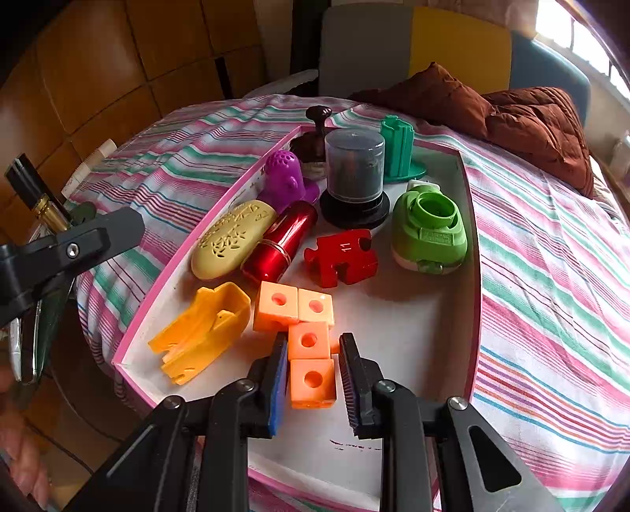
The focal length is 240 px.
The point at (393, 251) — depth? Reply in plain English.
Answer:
The image puts the point at (393, 251) at a depth of 14.7 cm.
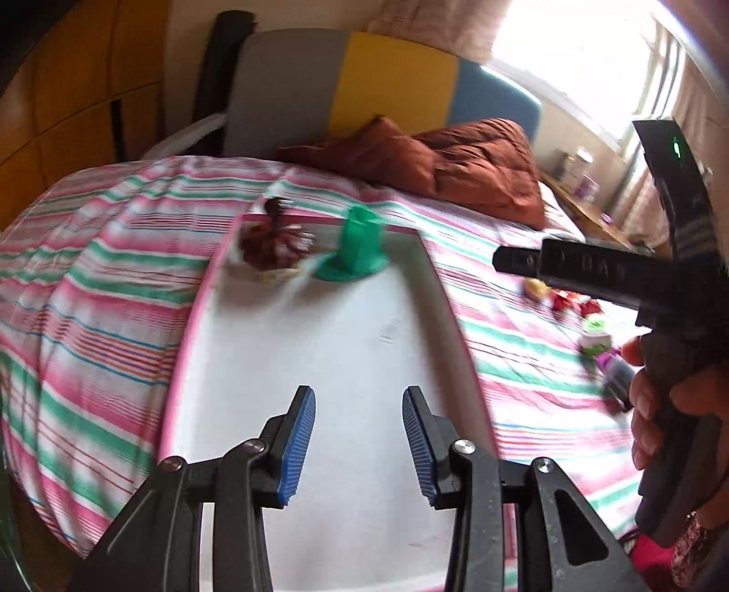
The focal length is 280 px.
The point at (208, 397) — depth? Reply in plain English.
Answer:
The image puts the point at (208, 397) at a depth of 15.9 cm.
